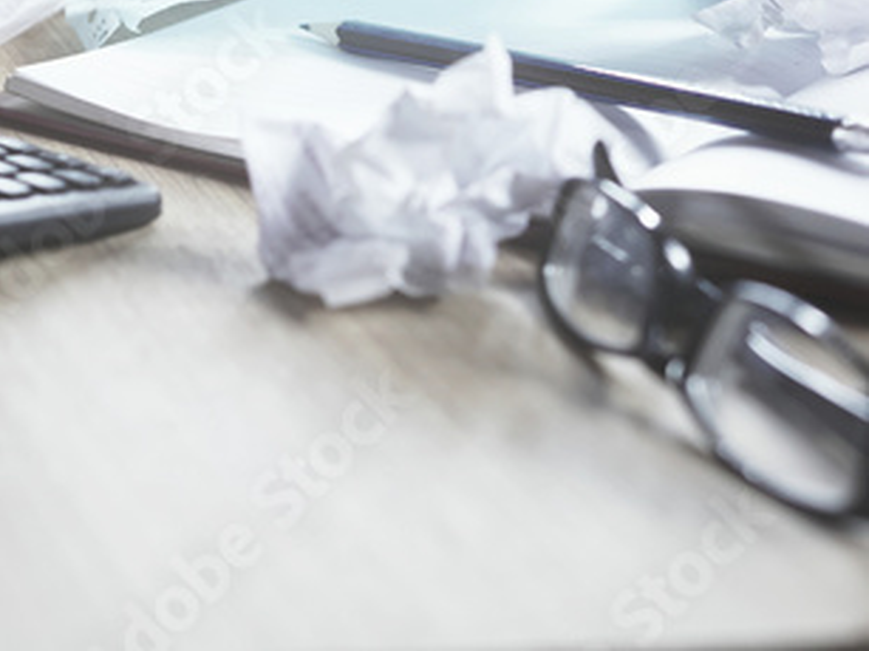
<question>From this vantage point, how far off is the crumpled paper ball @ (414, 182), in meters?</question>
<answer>0.622m</answer>
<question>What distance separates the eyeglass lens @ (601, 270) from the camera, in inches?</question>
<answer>23.7in</answer>
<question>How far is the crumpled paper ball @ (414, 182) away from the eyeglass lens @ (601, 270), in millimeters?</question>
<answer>50mm</answer>
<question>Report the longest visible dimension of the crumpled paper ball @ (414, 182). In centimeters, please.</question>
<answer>8.7cm</answer>
